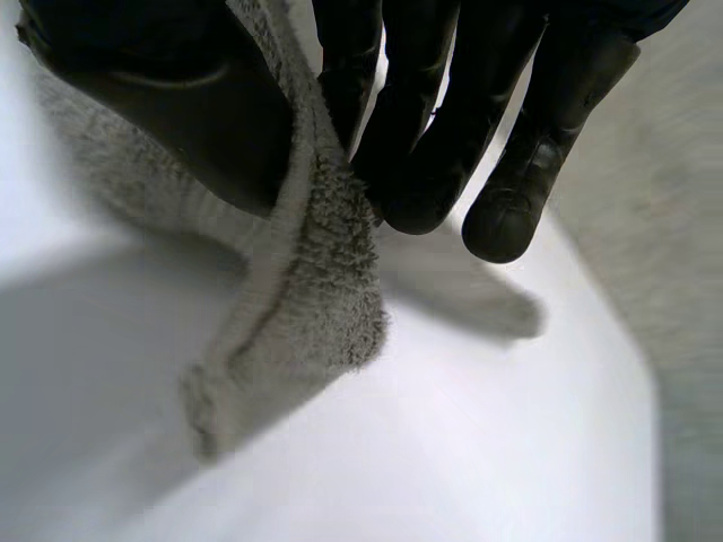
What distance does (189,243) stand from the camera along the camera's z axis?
202mm

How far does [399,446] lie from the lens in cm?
23.3

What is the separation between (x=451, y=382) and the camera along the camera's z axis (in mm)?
291

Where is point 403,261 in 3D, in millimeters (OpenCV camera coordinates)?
(32, -4, 312)

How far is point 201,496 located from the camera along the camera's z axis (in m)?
0.16

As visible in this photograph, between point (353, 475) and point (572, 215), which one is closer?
point (353, 475)

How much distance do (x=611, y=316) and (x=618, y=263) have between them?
0.263 feet

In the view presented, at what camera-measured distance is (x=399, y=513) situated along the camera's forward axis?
21.5cm

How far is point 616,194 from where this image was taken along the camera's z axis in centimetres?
63.7

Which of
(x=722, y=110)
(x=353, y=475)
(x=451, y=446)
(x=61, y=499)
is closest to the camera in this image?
(x=61, y=499)

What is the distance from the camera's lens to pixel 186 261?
19.8cm

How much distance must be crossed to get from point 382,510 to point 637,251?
1.982 feet

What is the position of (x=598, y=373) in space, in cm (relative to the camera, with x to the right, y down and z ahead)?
(27.3, 12.0, 50.1)

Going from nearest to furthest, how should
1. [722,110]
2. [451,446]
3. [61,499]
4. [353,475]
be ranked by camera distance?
[61,499] < [353,475] < [451,446] < [722,110]

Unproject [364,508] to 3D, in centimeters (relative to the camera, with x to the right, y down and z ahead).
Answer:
(0.3, 11.1, 20.3)

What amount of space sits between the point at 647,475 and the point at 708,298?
28.8cm

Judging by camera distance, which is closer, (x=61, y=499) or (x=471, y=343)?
(x=61, y=499)

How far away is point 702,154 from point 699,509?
0.56 metres

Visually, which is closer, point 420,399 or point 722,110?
point 420,399

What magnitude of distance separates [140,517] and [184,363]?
0.06 metres

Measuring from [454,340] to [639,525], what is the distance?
0.934ft

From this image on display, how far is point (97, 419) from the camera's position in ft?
0.48

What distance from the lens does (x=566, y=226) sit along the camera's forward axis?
68.4cm
